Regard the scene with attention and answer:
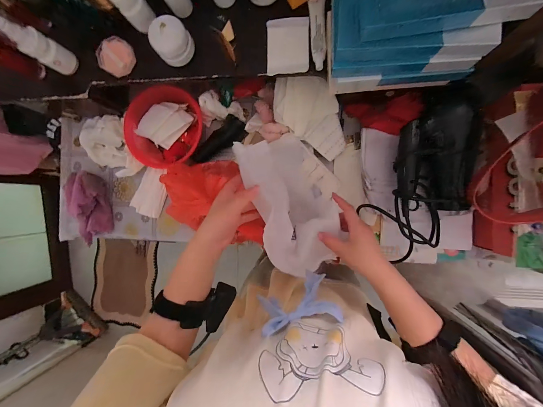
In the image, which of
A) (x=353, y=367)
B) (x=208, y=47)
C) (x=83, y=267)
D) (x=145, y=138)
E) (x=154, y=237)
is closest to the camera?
(x=353, y=367)

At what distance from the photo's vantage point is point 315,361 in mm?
202

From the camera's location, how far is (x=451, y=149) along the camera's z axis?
389 millimetres

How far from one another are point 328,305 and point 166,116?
483 millimetres

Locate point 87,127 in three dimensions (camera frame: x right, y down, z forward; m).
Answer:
(-0.450, -0.186, 0.556)

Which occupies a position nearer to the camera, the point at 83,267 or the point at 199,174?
the point at 199,174

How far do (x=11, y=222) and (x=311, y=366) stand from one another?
183.5 centimetres

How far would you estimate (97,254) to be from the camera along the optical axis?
1.319m

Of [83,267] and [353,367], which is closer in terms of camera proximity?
[353,367]

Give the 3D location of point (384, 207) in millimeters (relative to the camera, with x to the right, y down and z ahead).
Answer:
(218, 8, 438)

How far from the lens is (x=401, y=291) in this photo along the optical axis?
30.9 cm

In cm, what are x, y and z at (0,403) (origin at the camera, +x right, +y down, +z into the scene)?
(-110.9, 81.8, 93.4)

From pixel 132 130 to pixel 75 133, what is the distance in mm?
207

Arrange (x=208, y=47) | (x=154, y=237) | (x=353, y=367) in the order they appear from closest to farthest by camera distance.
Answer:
(x=353, y=367) → (x=208, y=47) → (x=154, y=237)

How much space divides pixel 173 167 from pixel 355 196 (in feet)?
1.292

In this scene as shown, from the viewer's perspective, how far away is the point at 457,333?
49.4 cm

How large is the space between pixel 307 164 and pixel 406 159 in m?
0.182

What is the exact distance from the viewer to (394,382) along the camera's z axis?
0.171m

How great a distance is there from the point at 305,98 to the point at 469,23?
24.6 cm

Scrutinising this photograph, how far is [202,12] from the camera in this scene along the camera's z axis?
41.4 centimetres

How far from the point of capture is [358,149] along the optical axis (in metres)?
0.480

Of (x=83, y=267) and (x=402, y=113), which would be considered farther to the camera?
(x=83, y=267)

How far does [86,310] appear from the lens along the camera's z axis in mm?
1368
